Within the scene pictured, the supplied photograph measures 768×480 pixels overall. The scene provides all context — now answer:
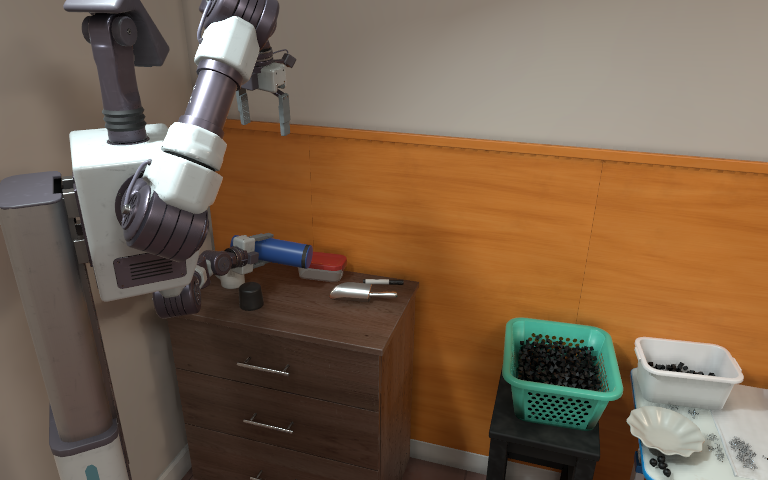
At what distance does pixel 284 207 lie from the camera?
6.508 ft

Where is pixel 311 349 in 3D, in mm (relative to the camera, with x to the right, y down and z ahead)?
(-210, 317, 1657)

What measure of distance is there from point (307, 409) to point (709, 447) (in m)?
1.10

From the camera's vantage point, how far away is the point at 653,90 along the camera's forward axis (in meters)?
1.52

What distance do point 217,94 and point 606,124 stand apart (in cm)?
112.7

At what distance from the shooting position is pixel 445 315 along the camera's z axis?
1958 mm

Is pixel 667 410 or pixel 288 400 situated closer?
pixel 667 410

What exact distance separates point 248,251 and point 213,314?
0.22m

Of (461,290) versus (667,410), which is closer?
(667,410)

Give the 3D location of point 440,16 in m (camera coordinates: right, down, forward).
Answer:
(0.158, -0.625, 1.603)

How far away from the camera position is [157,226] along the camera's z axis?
31.86 inches

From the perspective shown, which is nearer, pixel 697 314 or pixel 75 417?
pixel 75 417

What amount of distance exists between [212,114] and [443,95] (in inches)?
37.72

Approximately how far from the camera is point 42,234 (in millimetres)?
900

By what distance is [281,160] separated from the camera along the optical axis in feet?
6.29

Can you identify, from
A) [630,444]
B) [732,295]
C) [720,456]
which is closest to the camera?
[720,456]

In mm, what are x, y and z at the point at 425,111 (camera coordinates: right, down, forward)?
(124, -385, 1719)

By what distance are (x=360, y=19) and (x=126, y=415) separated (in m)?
1.42

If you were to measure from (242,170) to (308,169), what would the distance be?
250 millimetres

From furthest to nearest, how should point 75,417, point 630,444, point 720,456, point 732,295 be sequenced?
point 630,444 > point 732,295 > point 720,456 > point 75,417

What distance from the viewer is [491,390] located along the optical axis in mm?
2020

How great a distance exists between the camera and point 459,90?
5.465 ft

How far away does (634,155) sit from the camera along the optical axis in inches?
61.93
